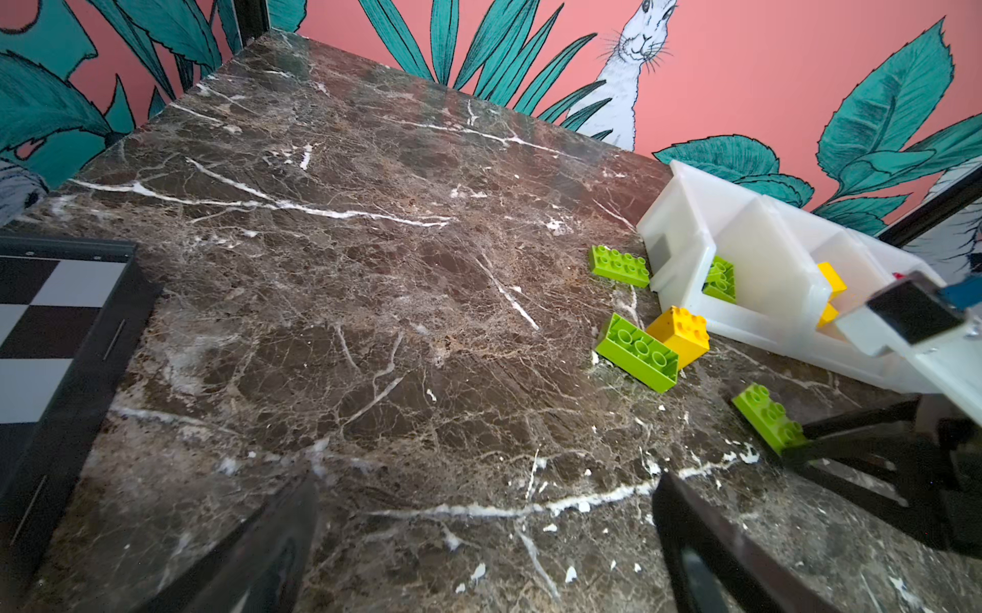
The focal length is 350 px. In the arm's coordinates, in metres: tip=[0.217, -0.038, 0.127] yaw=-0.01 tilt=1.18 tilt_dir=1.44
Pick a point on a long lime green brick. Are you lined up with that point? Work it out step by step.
Long lime green brick: at (629, 346)
Where the gripper would land if lowered straight down: (412, 547)
Offset right in the picture ≈ 0.163 m
Offset up in the picture ≈ 0.132 m
Picture right, in the arm's axes = (cos(yaw), sin(yaw)) = (cos(-0.01), sin(-0.01)) = (1.000, -0.010)
Picture up, in the arm's axes = (-sin(yaw), cos(yaw)) = (0.010, 1.000)
Move = offset right * picture right + offset up * picture up = 0.163 * (1.000, -0.010) + 0.132 * (0.010, 1.000) = (0.164, 0.130) m
Target = tip + move = (0.217, -0.038) + (0.164, 0.130) = (0.381, 0.092) m
Distance to move = sqrt(0.164^2 + 0.130^2) = 0.209 m
Lined up (within 0.02 m)? 0.209 >= 0.02, so no
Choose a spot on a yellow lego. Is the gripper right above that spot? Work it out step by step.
Yellow lego: at (676, 328)
Where the gripper would land if lowered straight down: (412, 547)
Offset right in the picture ≈ 0.200 m
Offset up in the picture ≈ 0.143 m
Picture right, in the arm's axes = (cos(yaw), sin(yaw)) = (cos(-0.01), sin(-0.01)) = (1.000, -0.010)
Picture up, in the arm's axes = (-sin(yaw), cos(yaw)) = (0.010, 1.000)
Move = offset right * picture right + offset up * picture up = 0.200 * (1.000, -0.010) + 0.143 * (0.010, 1.000) = (0.201, 0.141) m
Target = tip + move = (0.217, -0.038) + (0.201, 0.141) = (0.418, 0.103) m
Distance to move = sqrt(0.201^2 + 0.141^2) = 0.246 m
Lined up (within 0.02 m)? 0.246 >= 0.02, so no
